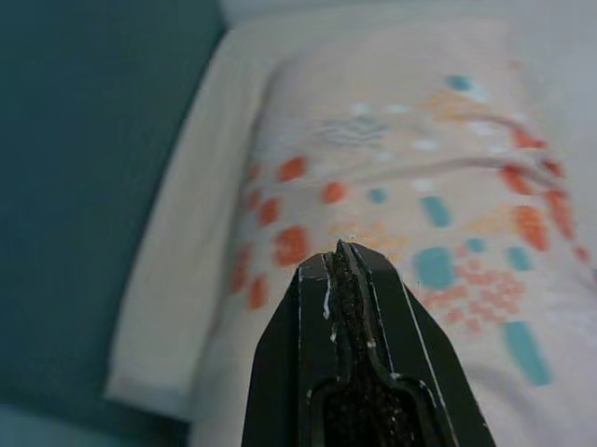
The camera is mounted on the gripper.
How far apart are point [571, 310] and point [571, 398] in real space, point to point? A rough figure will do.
58 millimetres
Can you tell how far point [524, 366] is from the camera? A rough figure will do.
223 millimetres
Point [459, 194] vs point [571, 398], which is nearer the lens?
point [571, 398]
